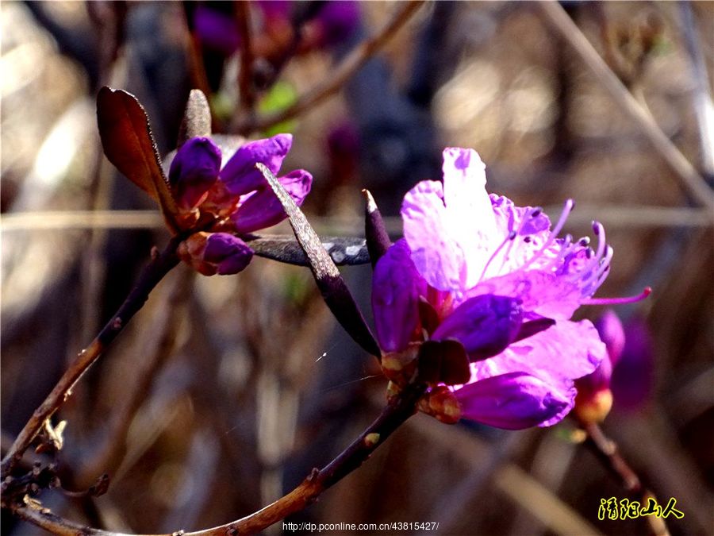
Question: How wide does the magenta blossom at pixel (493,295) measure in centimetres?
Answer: The magenta blossom at pixel (493,295): about 3.4 cm.

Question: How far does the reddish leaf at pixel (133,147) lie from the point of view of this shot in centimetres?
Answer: 18.1 cm, roughly.

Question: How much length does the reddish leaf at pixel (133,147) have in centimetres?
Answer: 2.2 cm or so.

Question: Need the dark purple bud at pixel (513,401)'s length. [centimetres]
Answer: I make the dark purple bud at pixel (513,401) about 1.5 cm.

